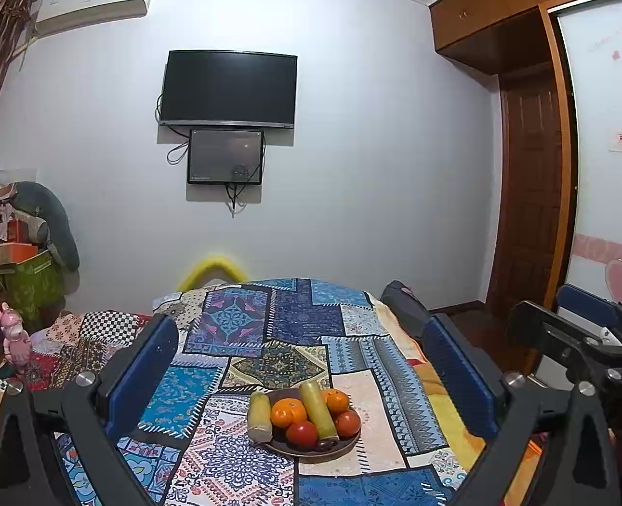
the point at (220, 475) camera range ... 0.31 metres
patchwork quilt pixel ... (224, 475)
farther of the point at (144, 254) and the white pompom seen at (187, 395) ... White pompom not visible
